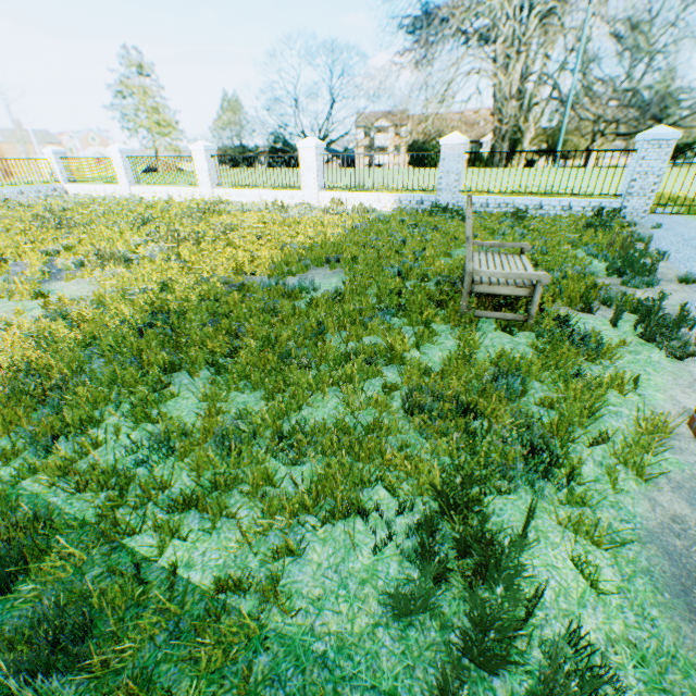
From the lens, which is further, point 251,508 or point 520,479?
point 520,479

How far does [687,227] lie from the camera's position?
9703 millimetres

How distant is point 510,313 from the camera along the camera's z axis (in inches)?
172

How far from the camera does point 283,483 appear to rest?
2416mm

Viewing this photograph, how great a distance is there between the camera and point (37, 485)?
2428mm

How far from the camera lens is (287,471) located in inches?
98.7

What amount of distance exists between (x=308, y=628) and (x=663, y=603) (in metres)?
1.78

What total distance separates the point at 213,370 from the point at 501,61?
67.0 m

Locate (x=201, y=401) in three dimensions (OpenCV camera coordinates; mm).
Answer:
(-1353, 498, 3219)

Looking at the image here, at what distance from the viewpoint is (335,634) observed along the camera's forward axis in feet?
5.42

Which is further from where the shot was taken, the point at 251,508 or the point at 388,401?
the point at 388,401

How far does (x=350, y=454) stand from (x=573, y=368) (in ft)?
8.65

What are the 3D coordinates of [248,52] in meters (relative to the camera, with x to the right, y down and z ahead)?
(-14.20, -42.13, 49.66)

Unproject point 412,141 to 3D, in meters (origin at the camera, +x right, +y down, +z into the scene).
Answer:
(10.70, -34.09, 57.56)

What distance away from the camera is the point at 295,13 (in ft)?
157

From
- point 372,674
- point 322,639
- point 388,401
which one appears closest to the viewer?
point 372,674

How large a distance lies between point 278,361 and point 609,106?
68.7 meters

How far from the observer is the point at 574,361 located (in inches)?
142

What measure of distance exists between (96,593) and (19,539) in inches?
27.2

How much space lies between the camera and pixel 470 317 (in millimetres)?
4465

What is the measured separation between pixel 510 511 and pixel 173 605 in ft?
6.42

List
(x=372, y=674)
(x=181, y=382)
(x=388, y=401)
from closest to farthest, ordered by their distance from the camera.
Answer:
(x=372, y=674) → (x=388, y=401) → (x=181, y=382)
